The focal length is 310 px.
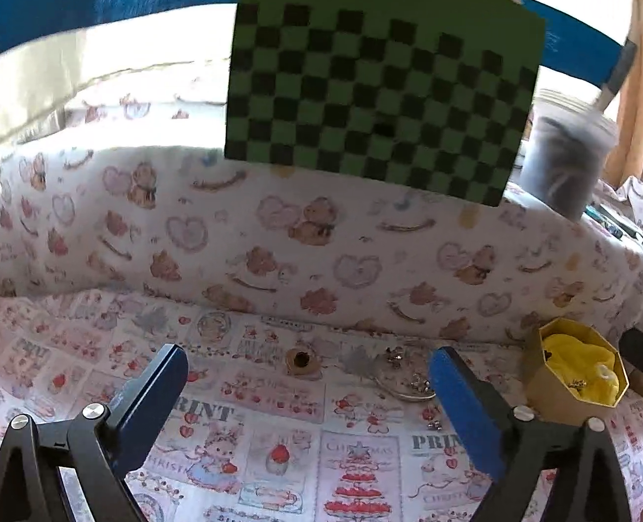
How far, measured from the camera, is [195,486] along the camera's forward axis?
0.123 m

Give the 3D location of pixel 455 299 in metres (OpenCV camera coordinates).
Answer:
(0.113, 0.032, 0.237)

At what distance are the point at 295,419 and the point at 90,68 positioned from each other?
0.865 feet

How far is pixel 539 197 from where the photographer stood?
0.712 feet

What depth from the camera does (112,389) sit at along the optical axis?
16.0 cm

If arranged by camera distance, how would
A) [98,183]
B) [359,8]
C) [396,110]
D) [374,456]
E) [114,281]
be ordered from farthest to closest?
[114,281]
[98,183]
[374,456]
[396,110]
[359,8]

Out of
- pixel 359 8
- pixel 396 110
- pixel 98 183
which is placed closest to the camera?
pixel 359 8

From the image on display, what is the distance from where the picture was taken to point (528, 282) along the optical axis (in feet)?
0.738

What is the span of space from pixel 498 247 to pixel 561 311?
0.136 metres

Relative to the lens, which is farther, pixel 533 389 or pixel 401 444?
pixel 533 389

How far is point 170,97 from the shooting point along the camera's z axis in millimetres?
249

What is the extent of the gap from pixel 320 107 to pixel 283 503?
214mm

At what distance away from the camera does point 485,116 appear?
0.137 metres

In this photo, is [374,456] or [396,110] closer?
[396,110]

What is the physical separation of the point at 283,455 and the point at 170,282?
0.167m

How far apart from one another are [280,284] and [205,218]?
3.04 inches

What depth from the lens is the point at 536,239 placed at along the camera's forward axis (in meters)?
0.202

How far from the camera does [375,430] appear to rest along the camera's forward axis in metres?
0.179

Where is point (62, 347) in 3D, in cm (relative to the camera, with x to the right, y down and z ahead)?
(-21.4, 7.3, 17.6)

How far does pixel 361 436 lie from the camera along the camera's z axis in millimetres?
174

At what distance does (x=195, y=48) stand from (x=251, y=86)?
0.213ft

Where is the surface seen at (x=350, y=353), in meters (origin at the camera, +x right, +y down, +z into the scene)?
(0.024, 0.074, 0.236)

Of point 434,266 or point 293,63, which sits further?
point 434,266
